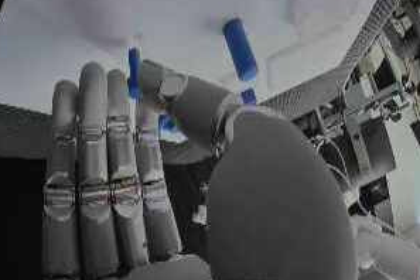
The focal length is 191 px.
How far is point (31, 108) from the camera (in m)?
0.158
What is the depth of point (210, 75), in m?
0.207
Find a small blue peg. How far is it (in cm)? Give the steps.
Pixel: (239, 48)
Edges: (229, 20), (250, 80)
Size in the image = sqrt((250 - 229)^2 + (80 - 20)^2) = 64 px
Physical size: about 4.2 cm
Distance from the camera = focal length * physical size / size in the image = 191 * 4.2 / 64 = 12.5 cm
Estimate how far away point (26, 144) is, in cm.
22.2
